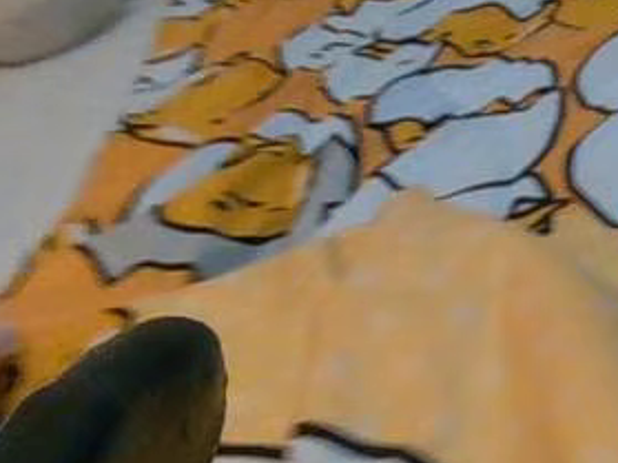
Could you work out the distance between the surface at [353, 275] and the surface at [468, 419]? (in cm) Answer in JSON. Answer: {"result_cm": 10.0}
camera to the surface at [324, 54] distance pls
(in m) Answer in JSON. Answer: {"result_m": 0.851}
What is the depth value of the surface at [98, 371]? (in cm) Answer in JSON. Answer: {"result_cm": 8.8}
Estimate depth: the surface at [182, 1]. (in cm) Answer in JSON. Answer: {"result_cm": 119.4}
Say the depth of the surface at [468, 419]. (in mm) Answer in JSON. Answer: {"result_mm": 298}
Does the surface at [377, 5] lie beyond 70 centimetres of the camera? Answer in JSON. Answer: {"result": true}
